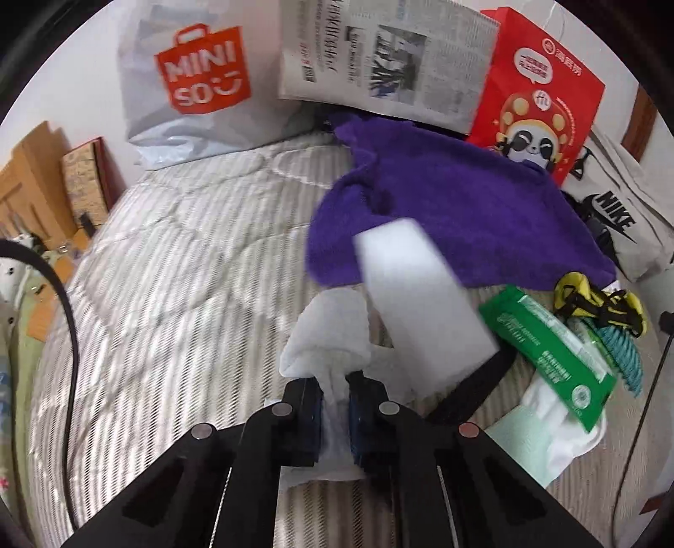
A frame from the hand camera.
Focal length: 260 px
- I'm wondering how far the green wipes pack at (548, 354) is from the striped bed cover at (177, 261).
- Just about 27.7 cm.
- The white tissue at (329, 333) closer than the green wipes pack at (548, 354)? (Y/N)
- Y.
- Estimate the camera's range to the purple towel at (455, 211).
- About 22.5 cm.
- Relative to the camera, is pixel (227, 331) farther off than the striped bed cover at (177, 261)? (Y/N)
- N.
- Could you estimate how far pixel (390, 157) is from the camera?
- The camera is 26.5 cm from pixel (390, 157).
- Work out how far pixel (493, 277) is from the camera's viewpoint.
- Close to 17.5 cm.
